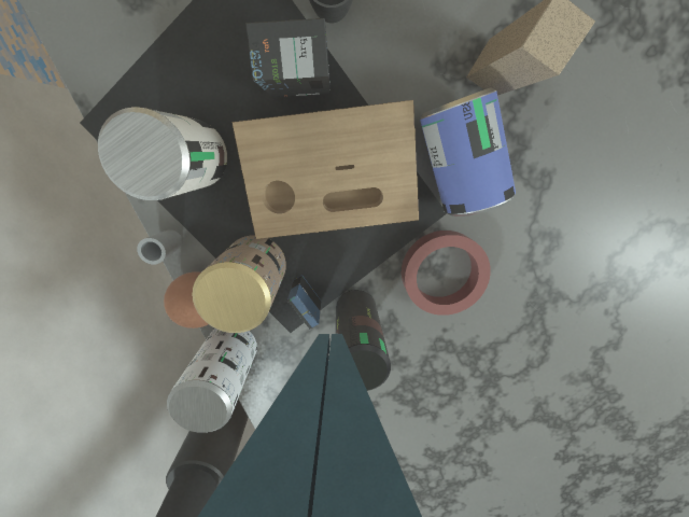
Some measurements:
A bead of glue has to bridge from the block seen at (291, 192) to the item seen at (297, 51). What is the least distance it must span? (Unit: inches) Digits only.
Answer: 0.8
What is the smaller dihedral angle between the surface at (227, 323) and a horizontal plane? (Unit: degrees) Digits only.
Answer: 1
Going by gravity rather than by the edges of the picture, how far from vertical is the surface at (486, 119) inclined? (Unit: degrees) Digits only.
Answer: 73
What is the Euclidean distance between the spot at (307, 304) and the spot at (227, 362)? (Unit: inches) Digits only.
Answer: 4.3
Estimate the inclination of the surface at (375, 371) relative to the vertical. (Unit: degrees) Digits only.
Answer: 90
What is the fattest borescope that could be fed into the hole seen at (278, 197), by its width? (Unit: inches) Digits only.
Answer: 1.4
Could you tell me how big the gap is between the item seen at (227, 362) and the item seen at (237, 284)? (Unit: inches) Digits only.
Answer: 2.1
